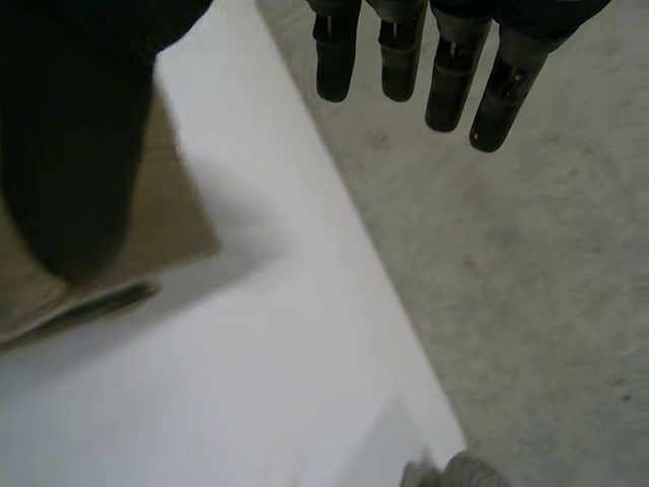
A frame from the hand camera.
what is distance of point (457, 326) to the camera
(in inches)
~22 in.
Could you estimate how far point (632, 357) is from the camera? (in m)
~0.49 m.
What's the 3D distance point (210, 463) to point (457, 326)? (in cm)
~45 cm.
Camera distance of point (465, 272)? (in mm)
~535 mm.
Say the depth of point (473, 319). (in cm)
~54 cm.
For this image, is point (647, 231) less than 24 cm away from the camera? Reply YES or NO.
NO.
